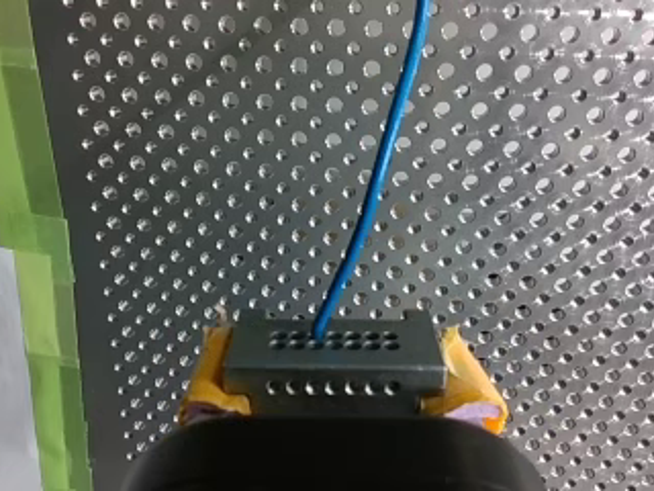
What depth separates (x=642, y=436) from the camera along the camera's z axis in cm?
40.3

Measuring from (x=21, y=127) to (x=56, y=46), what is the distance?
5.7 centimetres

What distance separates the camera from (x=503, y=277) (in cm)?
37.4

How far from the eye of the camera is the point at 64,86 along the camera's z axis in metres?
0.366

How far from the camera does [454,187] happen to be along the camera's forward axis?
35.7cm

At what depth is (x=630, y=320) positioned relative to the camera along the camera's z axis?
37.6cm

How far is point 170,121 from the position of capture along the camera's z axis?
36.5 cm

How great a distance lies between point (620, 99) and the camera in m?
0.330

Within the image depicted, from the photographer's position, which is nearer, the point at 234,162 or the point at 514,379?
the point at 234,162

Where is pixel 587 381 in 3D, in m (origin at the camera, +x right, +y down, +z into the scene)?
(0.167, 0.087, 0.393)

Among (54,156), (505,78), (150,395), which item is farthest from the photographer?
(150,395)

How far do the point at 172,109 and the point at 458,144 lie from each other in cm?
16.6

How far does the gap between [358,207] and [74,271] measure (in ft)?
0.649

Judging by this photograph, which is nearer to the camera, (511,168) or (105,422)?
(511,168)

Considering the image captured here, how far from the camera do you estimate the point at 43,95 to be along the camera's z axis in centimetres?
37.0

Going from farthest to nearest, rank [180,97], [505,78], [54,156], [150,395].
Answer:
1. [150,395]
2. [54,156]
3. [180,97]
4. [505,78]

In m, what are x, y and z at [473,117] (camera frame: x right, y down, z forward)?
(0.080, -0.070, 0.341)

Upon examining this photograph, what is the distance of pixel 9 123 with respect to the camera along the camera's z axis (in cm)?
38.0

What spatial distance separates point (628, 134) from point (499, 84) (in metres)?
0.074

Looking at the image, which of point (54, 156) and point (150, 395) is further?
point (150, 395)

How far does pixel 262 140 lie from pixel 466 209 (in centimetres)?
12.7

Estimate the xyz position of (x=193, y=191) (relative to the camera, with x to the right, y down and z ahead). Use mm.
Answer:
(-82, -33, 380)

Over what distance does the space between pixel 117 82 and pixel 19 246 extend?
0.449 ft
